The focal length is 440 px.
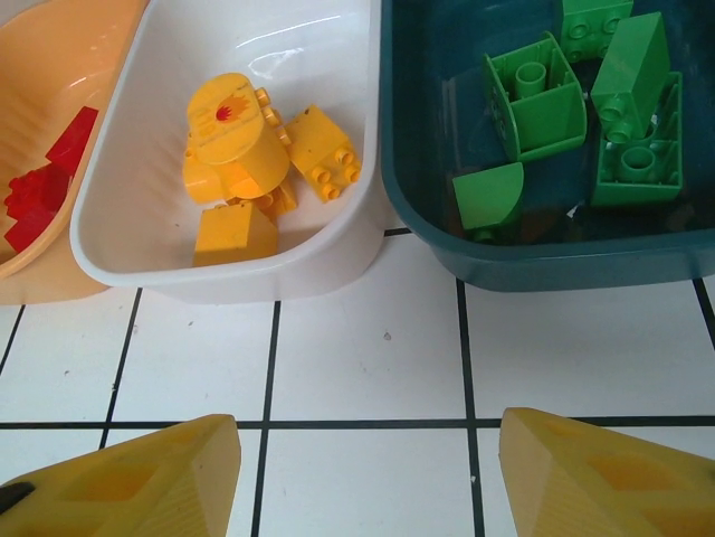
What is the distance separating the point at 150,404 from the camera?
0.24 m

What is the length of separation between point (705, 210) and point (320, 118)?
7.56 inches

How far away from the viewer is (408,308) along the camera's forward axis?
8.73 inches

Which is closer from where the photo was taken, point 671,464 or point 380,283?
point 671,464

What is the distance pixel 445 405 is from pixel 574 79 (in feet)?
0.51

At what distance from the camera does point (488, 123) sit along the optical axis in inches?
9.77

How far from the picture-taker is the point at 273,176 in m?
0.23

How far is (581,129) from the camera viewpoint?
199 mm

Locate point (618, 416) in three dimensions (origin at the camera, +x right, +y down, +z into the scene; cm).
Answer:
(10.5, 5.8, 17.6)

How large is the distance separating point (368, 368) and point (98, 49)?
0.36 m

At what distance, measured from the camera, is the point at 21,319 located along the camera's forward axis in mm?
301

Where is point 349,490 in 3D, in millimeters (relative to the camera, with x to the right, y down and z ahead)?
(-4, 96, 195)

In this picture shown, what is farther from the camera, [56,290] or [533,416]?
[56,290]

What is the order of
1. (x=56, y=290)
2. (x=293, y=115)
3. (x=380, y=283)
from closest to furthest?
(x=380, y=283), (x=56, y=290), (x=293, y=115)

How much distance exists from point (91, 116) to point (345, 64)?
0.610ft

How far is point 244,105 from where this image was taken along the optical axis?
8.66 inches

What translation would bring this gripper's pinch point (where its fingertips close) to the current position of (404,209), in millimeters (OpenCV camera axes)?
(16, -58, 74)

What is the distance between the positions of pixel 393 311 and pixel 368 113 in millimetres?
95

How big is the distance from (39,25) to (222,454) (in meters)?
0.42

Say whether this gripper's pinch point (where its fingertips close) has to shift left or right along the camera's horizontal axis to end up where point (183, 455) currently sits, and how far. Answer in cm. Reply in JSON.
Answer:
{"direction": "left", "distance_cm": 3.0}

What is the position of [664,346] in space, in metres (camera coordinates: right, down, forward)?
(0.128, 0.030, 0.181)

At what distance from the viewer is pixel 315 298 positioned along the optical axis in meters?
0.24

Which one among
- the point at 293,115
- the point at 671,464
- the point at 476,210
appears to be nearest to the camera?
the point at 671,464

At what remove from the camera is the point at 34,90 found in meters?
0.37

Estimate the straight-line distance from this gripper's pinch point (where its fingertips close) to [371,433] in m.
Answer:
0.12

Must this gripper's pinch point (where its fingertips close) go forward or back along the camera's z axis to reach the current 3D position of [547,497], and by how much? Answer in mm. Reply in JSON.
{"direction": "back", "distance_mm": 22}

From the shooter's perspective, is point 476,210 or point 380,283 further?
point 380,283
